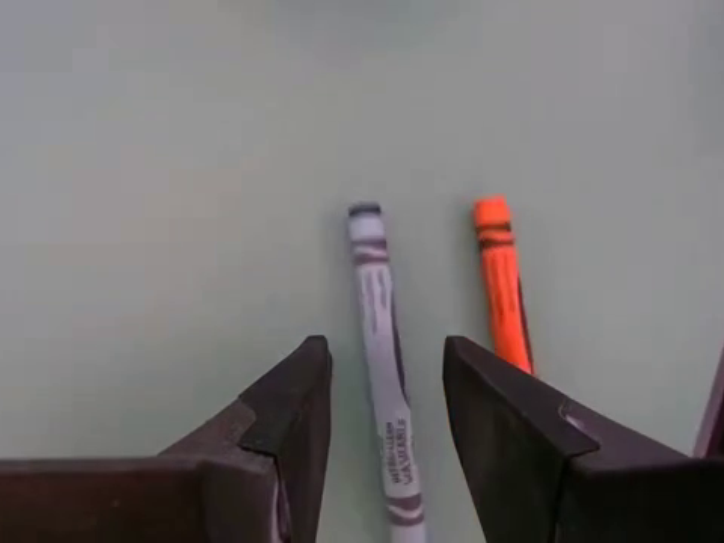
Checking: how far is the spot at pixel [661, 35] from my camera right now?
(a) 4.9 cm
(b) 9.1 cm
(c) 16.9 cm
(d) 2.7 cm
c
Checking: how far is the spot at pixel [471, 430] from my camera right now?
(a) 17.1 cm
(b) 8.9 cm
b
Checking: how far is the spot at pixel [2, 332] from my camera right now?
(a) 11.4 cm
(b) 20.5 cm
a
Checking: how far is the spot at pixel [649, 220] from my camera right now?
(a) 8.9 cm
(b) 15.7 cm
b
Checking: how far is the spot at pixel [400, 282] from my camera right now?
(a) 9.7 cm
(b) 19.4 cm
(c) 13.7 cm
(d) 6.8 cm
c
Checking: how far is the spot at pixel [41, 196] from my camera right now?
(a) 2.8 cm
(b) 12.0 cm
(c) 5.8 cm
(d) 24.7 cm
b
